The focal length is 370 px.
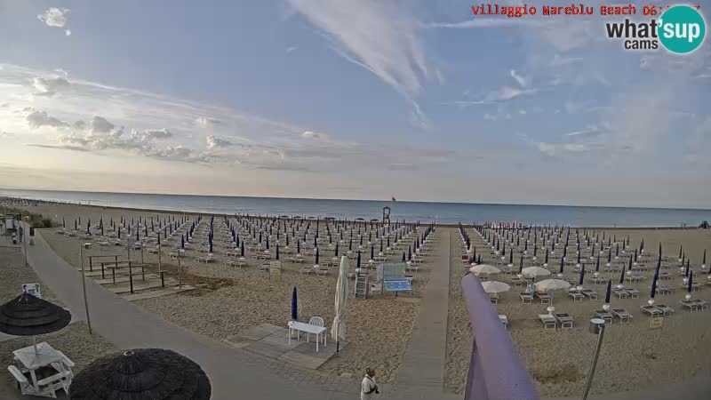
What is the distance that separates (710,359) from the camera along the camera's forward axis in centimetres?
908

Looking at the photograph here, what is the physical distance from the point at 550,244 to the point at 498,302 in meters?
19.2

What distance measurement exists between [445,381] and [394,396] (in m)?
1.30

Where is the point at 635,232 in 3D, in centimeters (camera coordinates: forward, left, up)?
(4756, -3578, -415)

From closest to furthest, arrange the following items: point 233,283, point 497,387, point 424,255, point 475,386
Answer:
point 497,387, point 475,386, point 233,283, point 424,255

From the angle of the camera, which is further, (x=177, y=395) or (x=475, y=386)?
(x=177, y=395)

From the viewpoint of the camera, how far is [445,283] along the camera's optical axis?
16.9m

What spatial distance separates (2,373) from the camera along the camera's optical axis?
7.04 meters

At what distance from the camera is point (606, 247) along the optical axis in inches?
1169

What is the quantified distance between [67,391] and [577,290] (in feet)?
54.2

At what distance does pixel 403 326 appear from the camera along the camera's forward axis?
433 inches

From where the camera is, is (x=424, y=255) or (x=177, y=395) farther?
(x=424, y=255)

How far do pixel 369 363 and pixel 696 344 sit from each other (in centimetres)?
916

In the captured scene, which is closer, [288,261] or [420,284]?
[420,284]

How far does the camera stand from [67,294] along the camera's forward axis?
12.8 m

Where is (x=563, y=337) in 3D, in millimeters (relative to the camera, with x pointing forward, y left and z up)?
(10625, -5934, -3926)

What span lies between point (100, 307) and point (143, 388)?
9615 millimetres

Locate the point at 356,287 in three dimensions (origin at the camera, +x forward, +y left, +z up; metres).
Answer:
(14.42, -0.05, -3.40)

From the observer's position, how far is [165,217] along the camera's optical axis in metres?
57.8

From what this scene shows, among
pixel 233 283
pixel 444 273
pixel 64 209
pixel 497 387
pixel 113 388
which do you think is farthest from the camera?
pixel 64 209

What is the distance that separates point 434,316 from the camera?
12055 mm

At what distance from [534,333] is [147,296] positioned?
1288 cm

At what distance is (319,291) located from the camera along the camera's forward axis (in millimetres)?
15242
